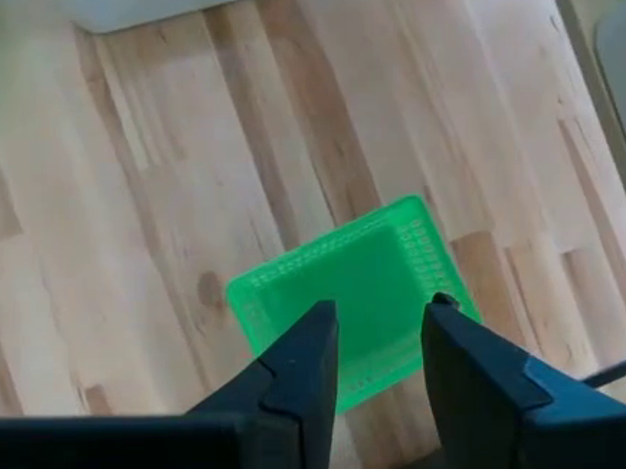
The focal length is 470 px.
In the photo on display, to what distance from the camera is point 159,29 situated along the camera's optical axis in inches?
15.33

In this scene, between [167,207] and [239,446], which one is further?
[167,207]

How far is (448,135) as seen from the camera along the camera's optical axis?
0.403 meters

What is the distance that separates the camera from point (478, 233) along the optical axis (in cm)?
39.7

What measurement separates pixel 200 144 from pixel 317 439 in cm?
34.2

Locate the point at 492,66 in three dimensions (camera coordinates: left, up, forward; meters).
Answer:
(-0.162, 0.150, 0.412)

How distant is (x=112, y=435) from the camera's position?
0.116ft

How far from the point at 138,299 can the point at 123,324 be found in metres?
0.022

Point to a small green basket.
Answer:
(330,289)

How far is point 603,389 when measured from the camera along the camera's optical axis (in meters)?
0.393

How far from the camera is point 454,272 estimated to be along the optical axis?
33.4 cm

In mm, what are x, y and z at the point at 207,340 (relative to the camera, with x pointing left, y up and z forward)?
(81, -83, 370)

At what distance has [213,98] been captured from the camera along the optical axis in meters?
0.388

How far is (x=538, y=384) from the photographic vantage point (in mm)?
65

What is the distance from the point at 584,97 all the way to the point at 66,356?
0.491 m

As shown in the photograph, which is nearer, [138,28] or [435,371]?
[435,371]

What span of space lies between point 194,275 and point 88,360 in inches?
3.96

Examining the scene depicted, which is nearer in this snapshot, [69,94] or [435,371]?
[435,371]
